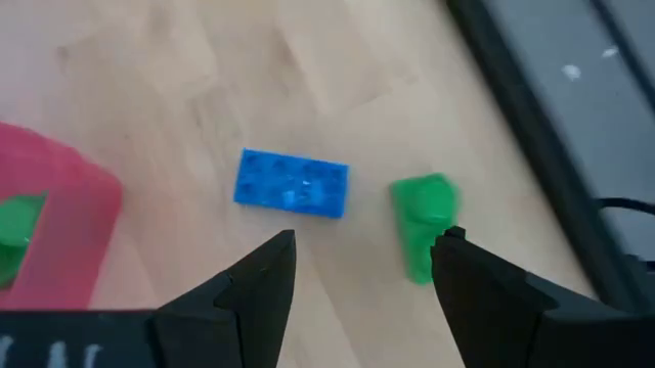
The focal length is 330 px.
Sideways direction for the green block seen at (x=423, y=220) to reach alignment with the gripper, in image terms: left.
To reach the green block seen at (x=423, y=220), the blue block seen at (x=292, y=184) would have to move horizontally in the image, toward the right.
